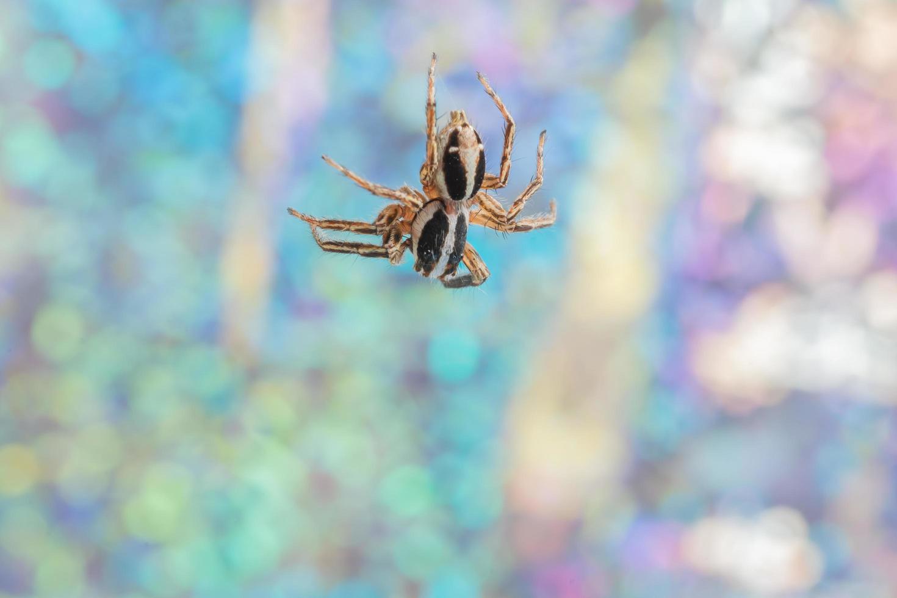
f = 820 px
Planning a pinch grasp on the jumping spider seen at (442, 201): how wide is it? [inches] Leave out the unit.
0.6

